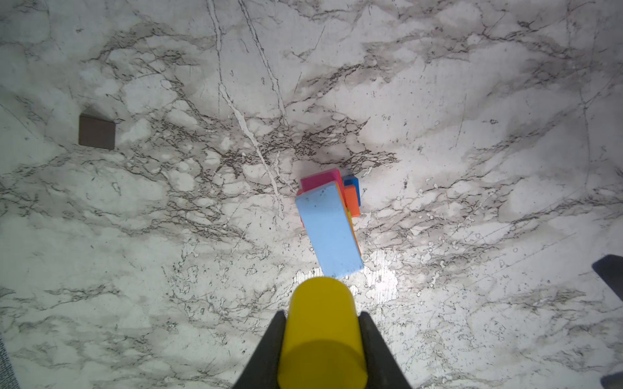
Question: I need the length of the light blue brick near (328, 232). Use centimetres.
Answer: approximately 6 centimetres

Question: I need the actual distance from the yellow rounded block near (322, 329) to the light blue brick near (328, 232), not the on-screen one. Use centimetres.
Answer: approximately 8 centimetres

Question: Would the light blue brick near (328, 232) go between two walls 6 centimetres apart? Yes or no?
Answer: yes

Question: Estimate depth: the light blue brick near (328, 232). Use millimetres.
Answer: approximately 147 millimetres

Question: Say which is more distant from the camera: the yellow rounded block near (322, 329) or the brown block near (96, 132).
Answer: the brown block

